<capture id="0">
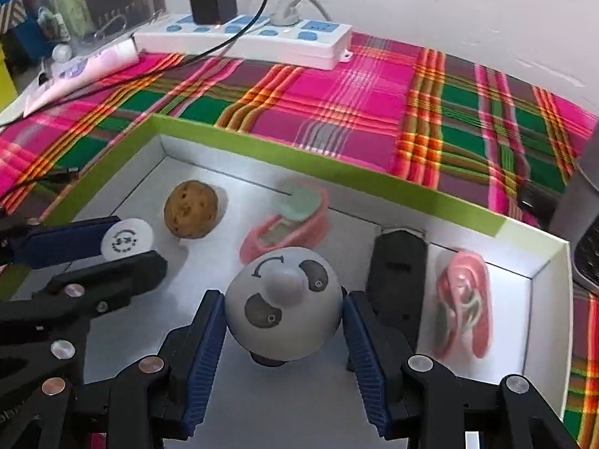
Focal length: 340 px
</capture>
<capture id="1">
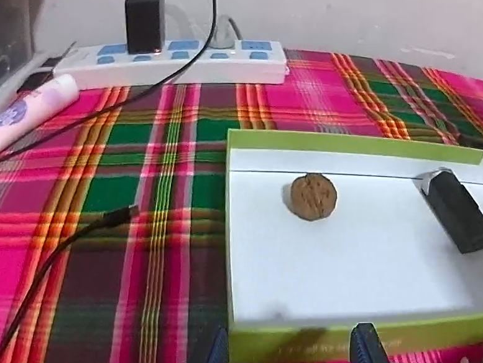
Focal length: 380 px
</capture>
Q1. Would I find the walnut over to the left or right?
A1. Right.

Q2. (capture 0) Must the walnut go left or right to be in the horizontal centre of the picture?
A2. Right.

